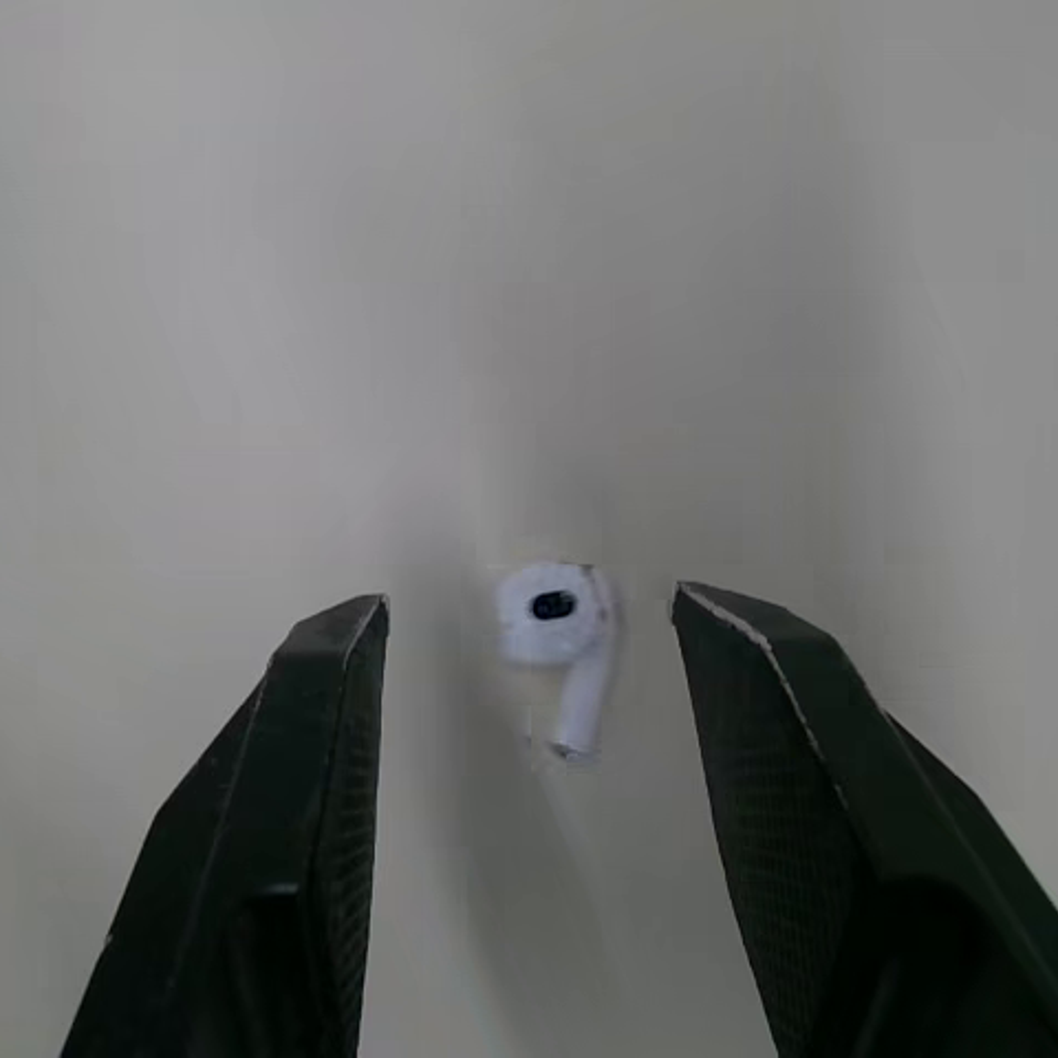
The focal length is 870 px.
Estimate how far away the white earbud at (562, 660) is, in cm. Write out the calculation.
Physical span ≈ 1.7 cm
Edges: (512, 660), (613, 660)
Span in pixels = 613 − 512 = 101 px
Distance = focal length × physical span / span in pixels = 870 × 1.7 / 101 = 14.6 cm
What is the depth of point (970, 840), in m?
0.060
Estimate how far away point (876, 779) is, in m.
0.062
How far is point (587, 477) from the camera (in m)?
0.138
